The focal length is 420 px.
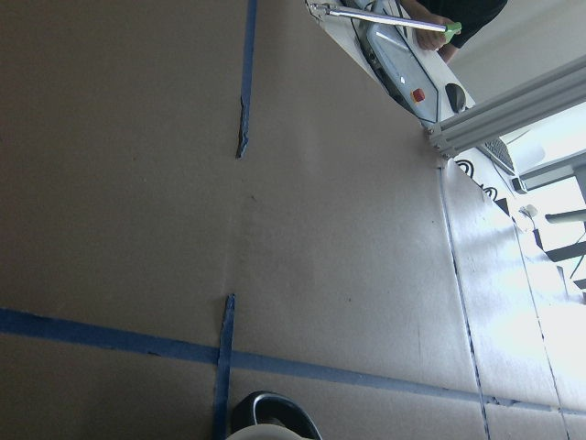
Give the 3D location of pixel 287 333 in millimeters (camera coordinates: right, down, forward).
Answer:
(-4, 79, 303)

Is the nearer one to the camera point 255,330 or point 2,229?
point 2,229

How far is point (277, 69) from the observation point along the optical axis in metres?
0.401

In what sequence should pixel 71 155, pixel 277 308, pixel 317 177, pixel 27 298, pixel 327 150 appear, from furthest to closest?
pixel 327 150
pixel 317 177
pixel 277 308
pixel 71 155
pixel 27 298

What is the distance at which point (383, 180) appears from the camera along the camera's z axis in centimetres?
50.0

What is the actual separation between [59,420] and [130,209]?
4.29 inches

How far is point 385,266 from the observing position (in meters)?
0.442

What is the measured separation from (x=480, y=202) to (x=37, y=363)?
76.2 cm

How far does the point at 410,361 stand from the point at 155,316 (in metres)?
0.284

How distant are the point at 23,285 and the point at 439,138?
0.605 m

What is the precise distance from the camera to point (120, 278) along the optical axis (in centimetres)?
22.2

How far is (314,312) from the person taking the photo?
1.091 ft

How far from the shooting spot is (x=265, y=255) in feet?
1.021

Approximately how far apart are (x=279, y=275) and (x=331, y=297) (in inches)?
2.49

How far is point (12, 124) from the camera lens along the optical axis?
20.5 cm

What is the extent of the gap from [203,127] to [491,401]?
1.627ft

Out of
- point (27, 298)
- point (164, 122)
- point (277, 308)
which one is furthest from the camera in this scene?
point (277, 308)

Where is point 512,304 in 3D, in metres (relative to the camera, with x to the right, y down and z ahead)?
(0.382, 0.145, 0.740)

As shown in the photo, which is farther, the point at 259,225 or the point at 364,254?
the point at 364,254

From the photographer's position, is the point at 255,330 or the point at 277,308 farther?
the point at 277,308

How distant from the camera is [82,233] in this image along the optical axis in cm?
21.4

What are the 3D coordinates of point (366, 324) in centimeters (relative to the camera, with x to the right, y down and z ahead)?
(6.6, 9.2, 38.3)

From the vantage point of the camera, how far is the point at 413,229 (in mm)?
522
